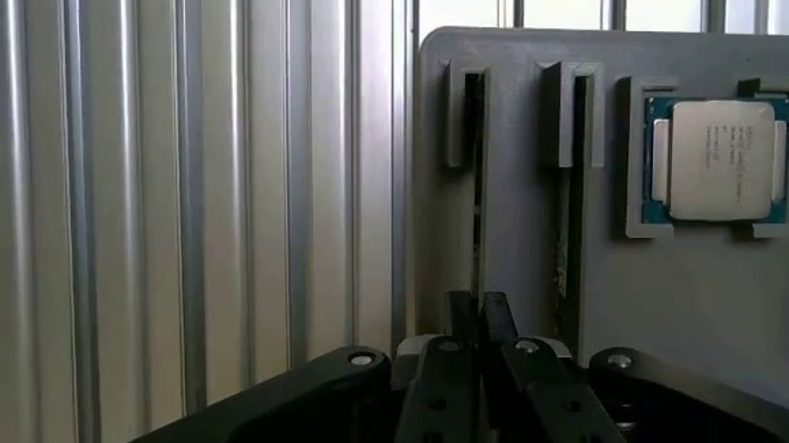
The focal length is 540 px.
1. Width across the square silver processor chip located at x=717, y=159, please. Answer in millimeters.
38 millimeters wide.
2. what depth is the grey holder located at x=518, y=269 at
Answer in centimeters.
Around 20.0 centimeters.
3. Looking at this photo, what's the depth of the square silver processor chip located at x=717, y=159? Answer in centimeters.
Looks like 18.6 centimeters.
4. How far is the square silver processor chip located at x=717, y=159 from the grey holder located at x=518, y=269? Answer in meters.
approx 0.080 meters
